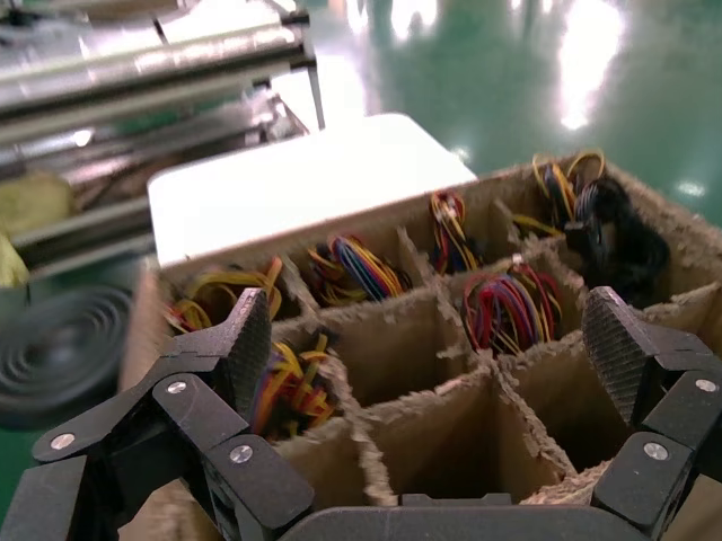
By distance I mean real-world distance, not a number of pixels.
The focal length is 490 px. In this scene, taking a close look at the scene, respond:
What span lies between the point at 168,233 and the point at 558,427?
29.42 inches

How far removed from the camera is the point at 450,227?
353mm

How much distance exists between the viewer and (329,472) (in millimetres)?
294

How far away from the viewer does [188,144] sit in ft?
5.87

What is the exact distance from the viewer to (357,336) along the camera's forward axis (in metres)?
0.35

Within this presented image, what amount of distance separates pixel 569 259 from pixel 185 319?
28.5cm

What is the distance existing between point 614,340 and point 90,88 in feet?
4.39

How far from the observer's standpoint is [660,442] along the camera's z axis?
0.255 feet

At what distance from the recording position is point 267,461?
7.9 centimetres

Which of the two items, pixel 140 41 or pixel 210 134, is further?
pixel 210 134

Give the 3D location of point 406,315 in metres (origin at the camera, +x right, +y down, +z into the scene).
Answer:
(0.033, 0.032, 0.354)

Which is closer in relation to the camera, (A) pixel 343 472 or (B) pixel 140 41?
(A) pixel 343 472

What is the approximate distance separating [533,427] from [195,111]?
2012 mm

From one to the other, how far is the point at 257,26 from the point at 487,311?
1.22 meters

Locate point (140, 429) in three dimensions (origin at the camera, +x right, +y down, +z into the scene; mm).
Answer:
(-42, 30, 96)

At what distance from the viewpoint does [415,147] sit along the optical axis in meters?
1.01

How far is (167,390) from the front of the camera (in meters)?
0.10

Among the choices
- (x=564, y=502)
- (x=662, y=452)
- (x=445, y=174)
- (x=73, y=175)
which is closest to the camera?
(x=662, y=452)

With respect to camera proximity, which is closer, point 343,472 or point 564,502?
point 564,502

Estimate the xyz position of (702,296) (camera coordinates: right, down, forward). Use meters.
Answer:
(0.241, 0.019, 0.330)

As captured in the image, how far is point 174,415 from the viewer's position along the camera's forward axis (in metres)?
0.09

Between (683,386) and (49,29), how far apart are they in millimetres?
1803

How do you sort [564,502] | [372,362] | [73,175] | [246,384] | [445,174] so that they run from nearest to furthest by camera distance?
1. [246,384]
2. [564,502]
3. [372,362]
4. [445,174]
5. [73,175]
